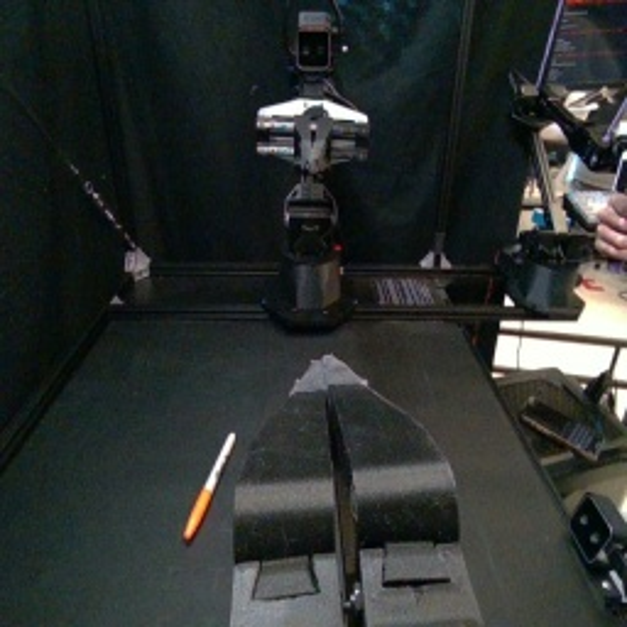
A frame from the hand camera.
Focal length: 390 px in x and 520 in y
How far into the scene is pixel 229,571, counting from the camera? 40.6 cm
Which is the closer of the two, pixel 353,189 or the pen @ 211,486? the pen @ 211,486
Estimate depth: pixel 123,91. 85.5 cm
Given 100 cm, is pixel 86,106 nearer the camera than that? yes
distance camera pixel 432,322 77.5 cm
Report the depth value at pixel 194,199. 96.6 cm
